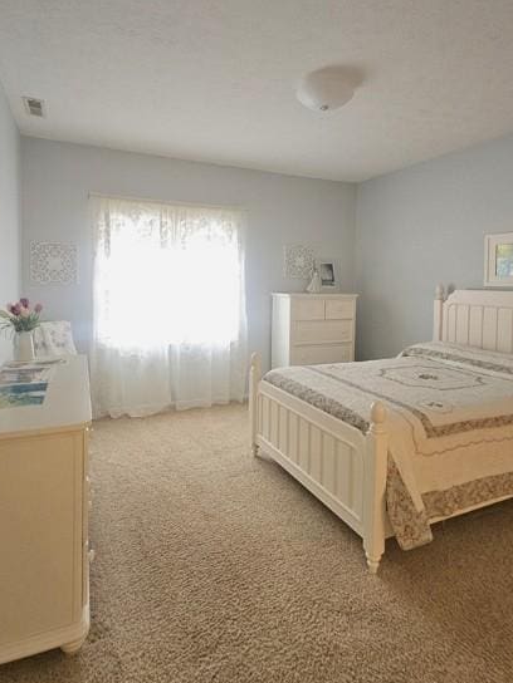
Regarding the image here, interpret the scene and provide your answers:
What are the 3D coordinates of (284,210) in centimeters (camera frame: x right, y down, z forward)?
(33, -152, 448)

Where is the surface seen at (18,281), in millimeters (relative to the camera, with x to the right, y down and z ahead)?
(-1974, -510, 3328)

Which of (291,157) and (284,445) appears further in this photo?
(291,157)

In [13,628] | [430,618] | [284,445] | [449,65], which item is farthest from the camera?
[284,445]

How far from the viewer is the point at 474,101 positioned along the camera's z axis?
252 centimetres

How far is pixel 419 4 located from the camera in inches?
63.5

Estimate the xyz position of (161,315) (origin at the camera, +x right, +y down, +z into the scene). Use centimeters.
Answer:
(-95, -28, 403)

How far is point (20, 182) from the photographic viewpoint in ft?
10.9

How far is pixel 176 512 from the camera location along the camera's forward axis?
2462 mm

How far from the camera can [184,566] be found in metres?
2.03

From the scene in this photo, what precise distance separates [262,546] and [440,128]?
10.5ft

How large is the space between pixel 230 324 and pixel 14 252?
82.9 inches

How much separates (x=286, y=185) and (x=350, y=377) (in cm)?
266

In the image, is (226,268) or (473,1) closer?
(473,1)

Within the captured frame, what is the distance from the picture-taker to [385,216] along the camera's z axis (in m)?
4.45

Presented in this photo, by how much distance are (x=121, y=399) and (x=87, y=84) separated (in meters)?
2.70

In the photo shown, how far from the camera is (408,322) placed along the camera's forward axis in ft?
14.1

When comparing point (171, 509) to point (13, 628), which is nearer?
point (13, 628)

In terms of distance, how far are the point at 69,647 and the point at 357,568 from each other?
123 centimetres

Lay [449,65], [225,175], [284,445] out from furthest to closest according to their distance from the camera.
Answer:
[225,175]
[284,445]
[449,65]

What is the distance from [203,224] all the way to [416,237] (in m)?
2.22

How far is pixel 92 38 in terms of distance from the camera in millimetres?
1905

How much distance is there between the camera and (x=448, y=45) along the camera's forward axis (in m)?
1.90
